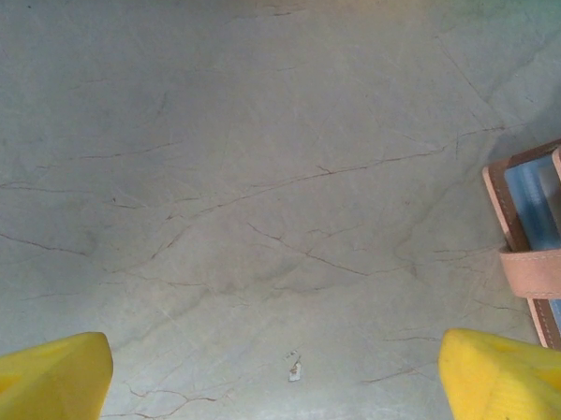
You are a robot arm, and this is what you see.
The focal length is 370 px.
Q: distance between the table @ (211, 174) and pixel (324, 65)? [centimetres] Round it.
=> ~8cm
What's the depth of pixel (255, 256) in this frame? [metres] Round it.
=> Looks like 0.17m.
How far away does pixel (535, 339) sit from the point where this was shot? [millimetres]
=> About 186mm.
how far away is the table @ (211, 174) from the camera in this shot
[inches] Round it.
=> The depth is 7in.
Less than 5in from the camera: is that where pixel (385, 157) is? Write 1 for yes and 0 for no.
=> 0
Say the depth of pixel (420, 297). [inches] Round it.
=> Its depth is about 7in.
